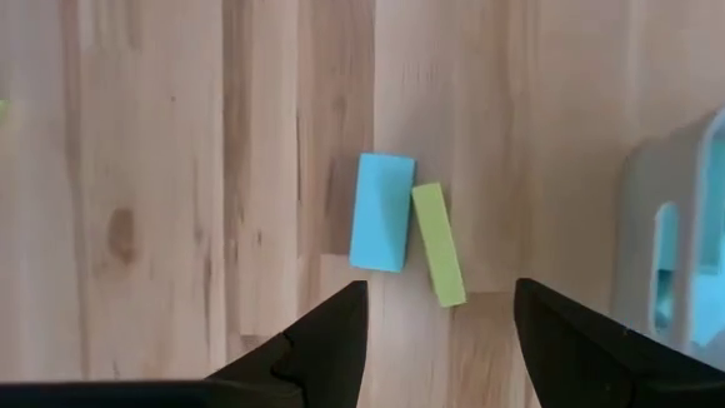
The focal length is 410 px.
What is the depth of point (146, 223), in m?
0.238
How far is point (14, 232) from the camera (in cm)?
24.4
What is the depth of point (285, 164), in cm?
23.1
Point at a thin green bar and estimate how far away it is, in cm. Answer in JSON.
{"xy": [440, 244], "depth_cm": 20.1}
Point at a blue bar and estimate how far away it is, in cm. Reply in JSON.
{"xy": [381, 212], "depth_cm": 21.5}
